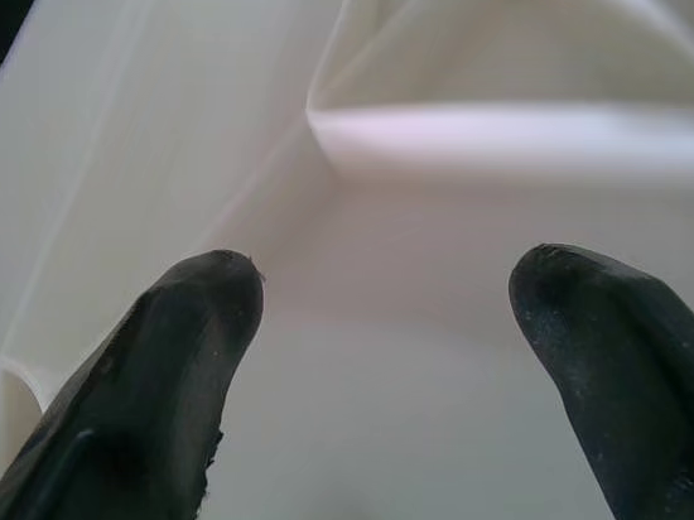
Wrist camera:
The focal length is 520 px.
Q1. How far away from the viewer does pixel (559,277) sit? I need it in centimetres. Roughly is fine. Format: JSON
A1. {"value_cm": 9}

Q2. Is pixel (506,299) nearer to the point the photo was taken from than pixel (680,335)? Format: JSON
A2. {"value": false}

Q3. Pixel (162,417) closer than 3.7 centimetres to the lens? Format: JSON
A3. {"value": false}

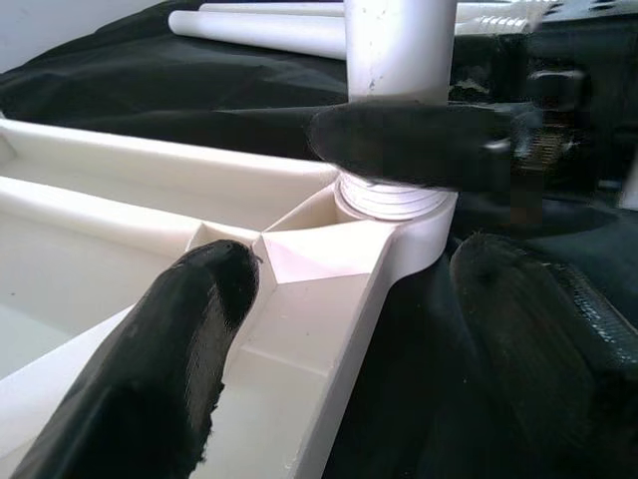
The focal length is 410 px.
Q4. How far away from the viewer does pixel (78,30) sit? I need it in centimetres. Roughly is fine. Format: JSON
A4. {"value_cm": 51}

Q5. Is pixel (364,366) nearer to the point the photo was taken from than pixel (545,401)? Format: JSON
A5. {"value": false}

Q6. Pixel (13,40) closer than 80 centimetres to the lens? Format: JSON
A6. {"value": true}

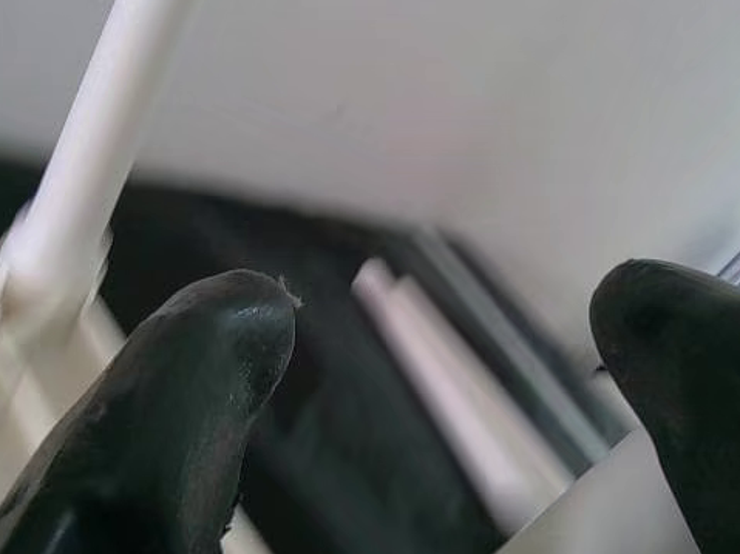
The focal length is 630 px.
Q7. How far away from the viewer does pixel (661,388) sit? I need it in centimetres. Roughly is fine. Format: JSON
A7. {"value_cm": 8}

Q8. Is pixel (431,361) nearer to the point the photo was taken from than pixel (436,456)? Format: JSON
A8. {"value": false}

Q9. Pixel (717,284) closer than 10 centimetres to the lens? Format: JSON
A9. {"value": true}

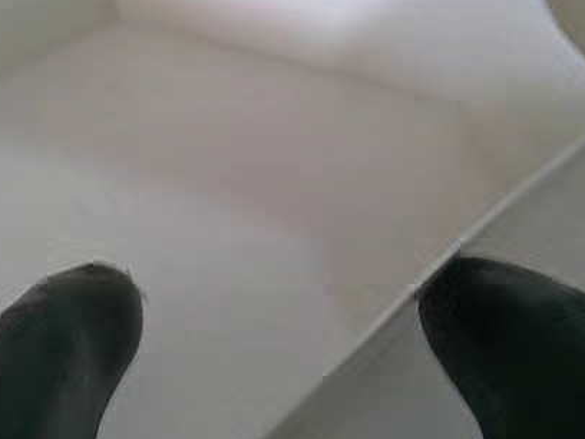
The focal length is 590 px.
Q10. How far away from the viewer does pixel (62,314) sit? I need it in centimetres. Roughly is fine. Format: JSON
A10. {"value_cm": 7}

Q11. Is pixel (98,273) nearer to the point the photo was taken from than pixel (83,360)? Format: JSON
A11. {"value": false}

Q12. Pixel (522,304) closer than 20 centimetres to the lens? Format: JSON
A12. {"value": true}

